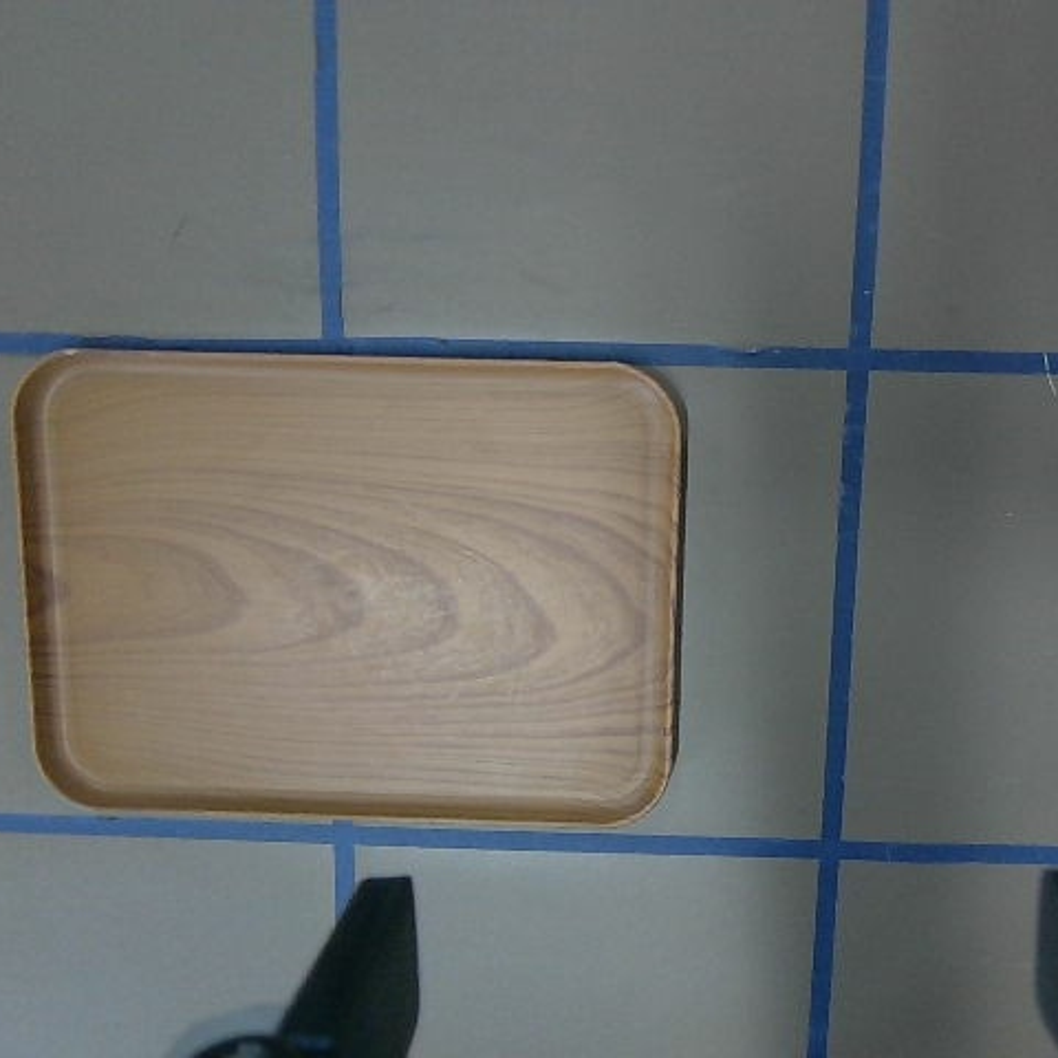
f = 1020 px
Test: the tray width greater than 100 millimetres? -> yes
